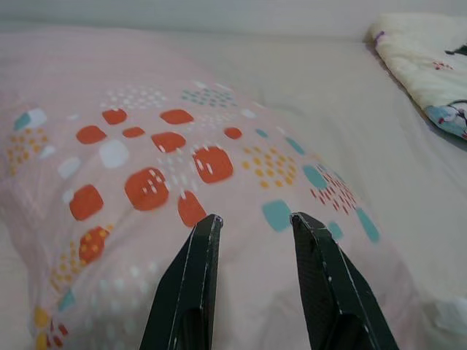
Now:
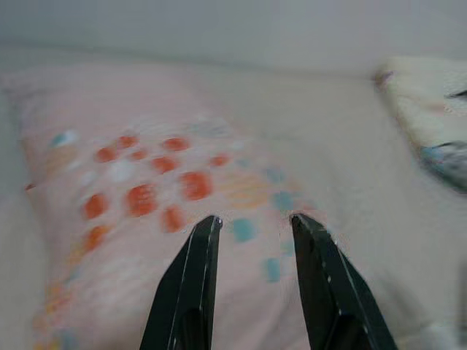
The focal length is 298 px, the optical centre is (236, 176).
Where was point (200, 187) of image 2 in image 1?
[219, 166]
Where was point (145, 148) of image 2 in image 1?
[138, 124]
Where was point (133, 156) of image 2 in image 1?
[124, 134]
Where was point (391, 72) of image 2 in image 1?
[382, 32]
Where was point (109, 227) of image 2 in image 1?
[111, 228]
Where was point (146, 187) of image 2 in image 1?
[150, 171]
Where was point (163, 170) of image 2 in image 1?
[167, 149]
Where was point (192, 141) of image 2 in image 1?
[195, 112]
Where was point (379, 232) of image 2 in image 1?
[399, 201]
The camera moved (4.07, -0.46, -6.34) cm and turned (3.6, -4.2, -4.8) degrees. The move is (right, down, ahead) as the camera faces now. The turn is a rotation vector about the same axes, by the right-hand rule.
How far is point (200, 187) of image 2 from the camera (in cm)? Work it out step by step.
Match in image 1: (219, 166)
Lens distortion: small
With the camera's turn undone = (219, 166) rotated by (-3.6, 4.2, 4.8) degrees = (241, 184)
Disparity in x = 241 - 200 = 41 px
Pixels from centre = 241 - 236 = 5 px
Depth = (focal length × move right - pixels from centre × move ahead) / disparity = (298 × 4.07 - 5 × (-6.34)) / 41 = (1212.86 - (-31.7)) / 41 = 1244.56 / 41 = 30.4 cm
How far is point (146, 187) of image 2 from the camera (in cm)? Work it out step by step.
Match in image 1: (150, 171)
Lens distortion: small
With the camera's turn undone = (150, 171) rotated by (-3.6, 4.2, 4.8) degrees = (173, 183)
Disparity in x = 173 - 146 = 27 px
Pixels from centre = 173 - 236 = -63 px
Depth = (focal length × move right - pixels from centre × move ahead) / disparity = (298 × 4.07 - (-63) × (-6.34)) / 27 = (1212.86 - 399.42) / 27 = 813.44 / 27 = 30.1 cm
